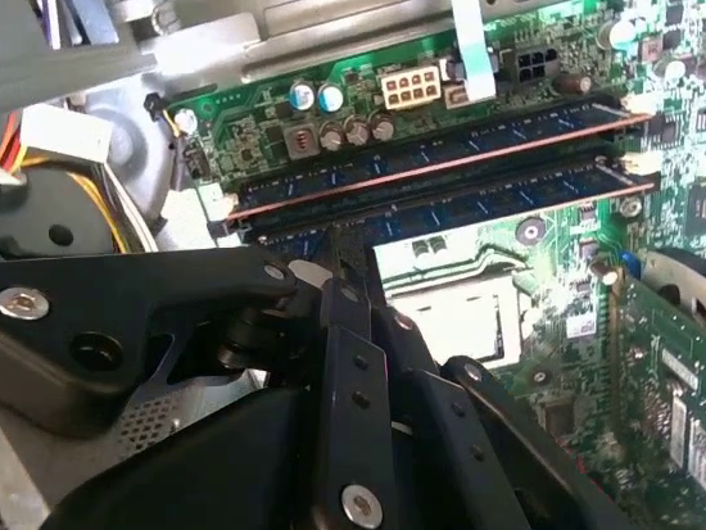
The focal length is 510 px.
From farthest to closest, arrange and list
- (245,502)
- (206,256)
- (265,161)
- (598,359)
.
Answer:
(598,359) → (265,161) → (206,256) → (245,502)

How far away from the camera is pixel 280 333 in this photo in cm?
10.9

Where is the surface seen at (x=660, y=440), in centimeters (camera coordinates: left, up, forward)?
(-12.3, -7.1, 20.7)

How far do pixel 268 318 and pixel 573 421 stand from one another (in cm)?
20.7

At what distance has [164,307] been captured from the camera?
0.272 ft

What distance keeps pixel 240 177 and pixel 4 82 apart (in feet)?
0.331

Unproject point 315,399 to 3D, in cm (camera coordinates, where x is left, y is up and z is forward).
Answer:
(0.6, -2.1, 8.0)

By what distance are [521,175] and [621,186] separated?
3.3 centimetres

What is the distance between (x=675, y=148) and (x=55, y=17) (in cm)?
21.9

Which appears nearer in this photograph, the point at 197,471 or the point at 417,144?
the point at 197,471

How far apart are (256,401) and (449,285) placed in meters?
0.145

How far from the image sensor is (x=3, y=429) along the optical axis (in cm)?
5.9

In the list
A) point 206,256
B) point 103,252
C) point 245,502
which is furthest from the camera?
point 103,252

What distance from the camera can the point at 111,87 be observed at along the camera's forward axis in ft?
0.600

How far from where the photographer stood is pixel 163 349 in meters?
0.091

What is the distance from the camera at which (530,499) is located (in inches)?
3.70

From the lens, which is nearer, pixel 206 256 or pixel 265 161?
pixel 206 256

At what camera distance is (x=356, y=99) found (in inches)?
7.02

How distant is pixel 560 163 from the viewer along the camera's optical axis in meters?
0.187

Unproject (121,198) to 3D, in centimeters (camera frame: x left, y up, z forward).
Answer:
(9.1, 2.6, 19.6)

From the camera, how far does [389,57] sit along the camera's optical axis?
17.6 cm

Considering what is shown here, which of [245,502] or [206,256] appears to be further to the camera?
[206,256]

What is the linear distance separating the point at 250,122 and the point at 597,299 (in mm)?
163
